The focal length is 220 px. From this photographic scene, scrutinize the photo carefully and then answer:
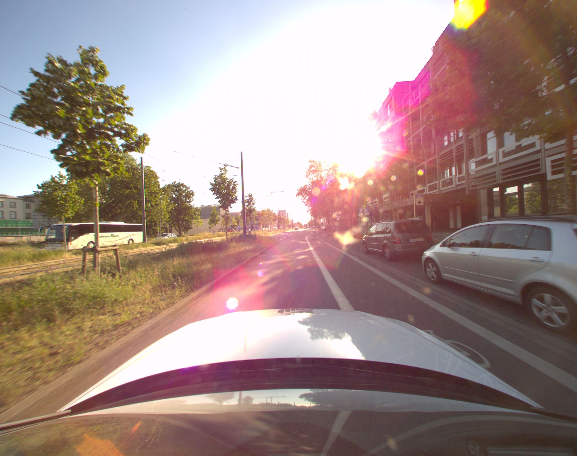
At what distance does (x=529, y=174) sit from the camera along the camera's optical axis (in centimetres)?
1147

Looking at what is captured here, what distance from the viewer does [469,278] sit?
4.39 meters

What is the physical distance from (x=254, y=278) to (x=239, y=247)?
8.75 metres

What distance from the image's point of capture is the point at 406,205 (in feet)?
69.5

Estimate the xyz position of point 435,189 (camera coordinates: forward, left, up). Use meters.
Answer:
(26.05, -17.19, 4.45)

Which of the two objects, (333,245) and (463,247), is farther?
(333,245)

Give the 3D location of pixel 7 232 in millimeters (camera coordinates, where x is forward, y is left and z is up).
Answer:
(72818, 96325, -1802)

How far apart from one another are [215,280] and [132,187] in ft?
171

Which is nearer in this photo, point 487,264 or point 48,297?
point 487,264

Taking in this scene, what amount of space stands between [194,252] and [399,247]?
11056mm

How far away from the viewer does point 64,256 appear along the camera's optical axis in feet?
44.3

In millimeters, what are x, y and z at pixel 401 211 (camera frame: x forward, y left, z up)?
(30156, -15271, 2055)

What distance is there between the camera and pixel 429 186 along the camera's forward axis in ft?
83.3

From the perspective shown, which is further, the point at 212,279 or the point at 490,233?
the point at 212,279

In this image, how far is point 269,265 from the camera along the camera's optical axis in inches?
352

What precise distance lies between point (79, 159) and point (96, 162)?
0.30 m

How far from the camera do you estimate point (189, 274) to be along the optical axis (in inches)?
273

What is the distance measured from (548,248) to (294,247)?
45.5 feet

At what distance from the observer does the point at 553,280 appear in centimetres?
295

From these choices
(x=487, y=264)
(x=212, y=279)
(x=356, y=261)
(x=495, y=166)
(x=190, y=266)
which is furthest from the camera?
(x=495, y=166)

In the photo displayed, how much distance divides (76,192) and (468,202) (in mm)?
34595

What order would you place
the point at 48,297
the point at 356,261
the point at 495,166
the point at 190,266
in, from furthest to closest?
1. the point at 495,166
2. the point at 356,261
3. the point at 190,266
4. the point at 48,297

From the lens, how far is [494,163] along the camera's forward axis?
13.6m
